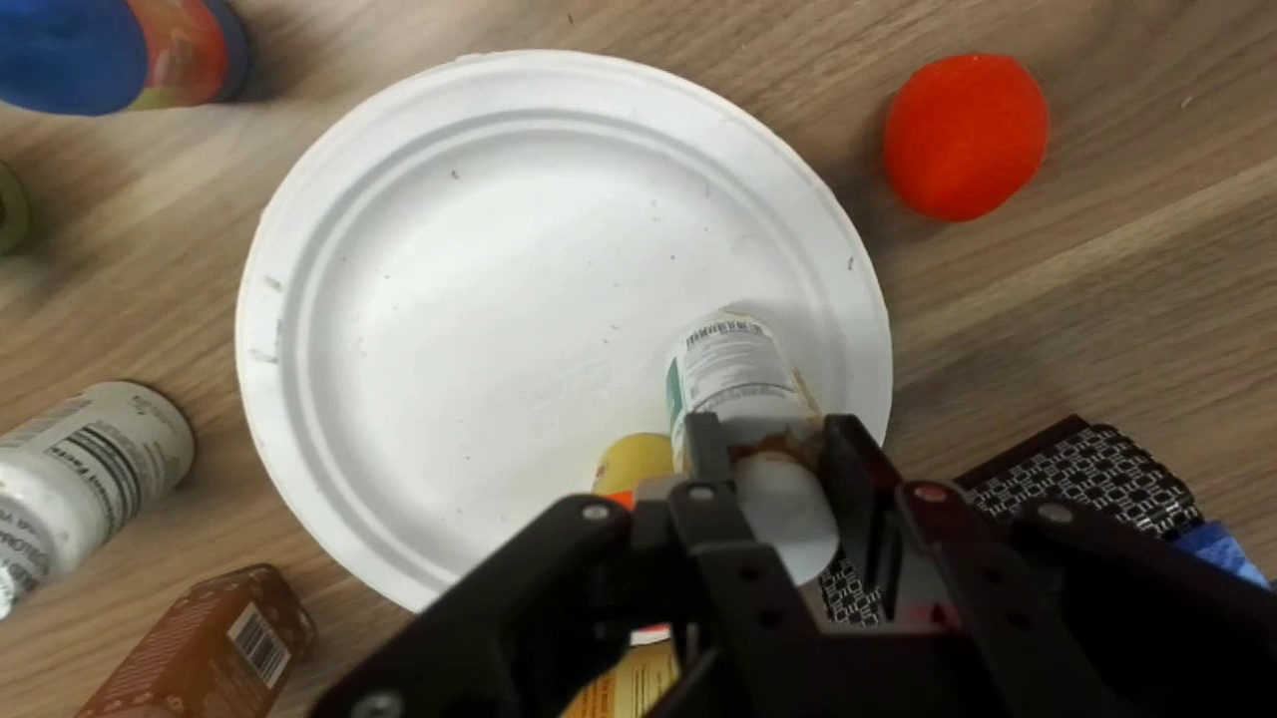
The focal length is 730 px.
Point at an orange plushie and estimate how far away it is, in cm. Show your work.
Location: (964, 143)
Edges: (966, 55), (966, 219)
Span in pixels = 219 - 55 = 164 px
Physical span ~ 4.4 cm
Distance = focal length * physical span / span in pixels = 730 * 4.4 / 164 = 19.6 cm
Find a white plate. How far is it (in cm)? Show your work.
Location: (547, 200)
Edges: (245, 404), (828, 191)
Span in pixels = sqrt((828 - 245)**2 + (404 - 191)**2) = 621 px
Physical span ~ 20.3 cm
Distance = focal length * physical span / span in pixels = 730 * 20.3 / 621 = 23.9 cm
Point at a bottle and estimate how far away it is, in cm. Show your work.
Location: (100, 455)
Edges: (26, 423), (107, 540)
Span in pixels = sqrt((107 - 26)**2 + (540 - 423)**2) = 142 px
Physical span ~ 4.5 cm
Distance = focal length * physical span / span in pixels = 730 * 4.5 / 142 = 23.1 cm
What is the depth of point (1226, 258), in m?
0.243
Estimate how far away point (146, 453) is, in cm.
25.2
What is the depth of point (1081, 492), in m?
0.234
